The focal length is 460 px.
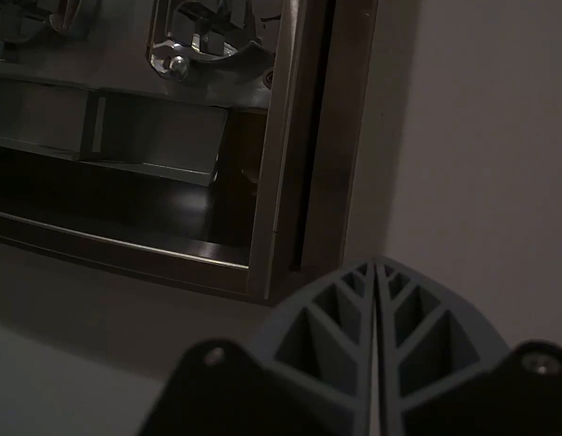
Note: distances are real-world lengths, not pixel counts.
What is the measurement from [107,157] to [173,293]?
0.10 metres

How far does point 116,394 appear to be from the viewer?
1.123 ft

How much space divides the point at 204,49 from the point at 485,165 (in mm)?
166

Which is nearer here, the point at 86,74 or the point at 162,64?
the point at 162,64

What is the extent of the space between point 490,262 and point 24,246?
0.27 meters

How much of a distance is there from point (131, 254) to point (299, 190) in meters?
0.09

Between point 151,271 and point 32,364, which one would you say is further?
point 32,364

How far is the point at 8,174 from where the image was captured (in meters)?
0.28

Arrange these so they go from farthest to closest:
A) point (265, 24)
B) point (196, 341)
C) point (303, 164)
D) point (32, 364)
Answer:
1. point (32, 364)
2. point (196, 341)
3. point (303, 164)
4. point (265, 24)

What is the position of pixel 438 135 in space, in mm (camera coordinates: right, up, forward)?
(88, 45, 249)

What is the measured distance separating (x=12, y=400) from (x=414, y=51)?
39.5cm

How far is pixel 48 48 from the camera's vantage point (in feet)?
0.88

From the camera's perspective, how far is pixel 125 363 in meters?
0.34

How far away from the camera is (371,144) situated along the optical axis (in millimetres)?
259

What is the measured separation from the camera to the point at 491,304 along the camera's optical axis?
0.26 metres

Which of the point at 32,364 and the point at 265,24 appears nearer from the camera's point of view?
the point at 265,24

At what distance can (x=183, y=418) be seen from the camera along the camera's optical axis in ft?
0.24

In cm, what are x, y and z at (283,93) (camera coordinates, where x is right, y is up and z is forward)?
(-0.1, 5.8, 21.6)

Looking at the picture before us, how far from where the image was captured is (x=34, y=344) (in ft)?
1.17

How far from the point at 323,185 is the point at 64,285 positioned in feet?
0.66

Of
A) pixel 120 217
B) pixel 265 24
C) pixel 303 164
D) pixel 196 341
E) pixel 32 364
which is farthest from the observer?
pixel 32 364

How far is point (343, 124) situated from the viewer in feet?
0.82

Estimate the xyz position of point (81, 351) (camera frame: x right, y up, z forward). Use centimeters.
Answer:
(-14.1, -9.4, 34.4)
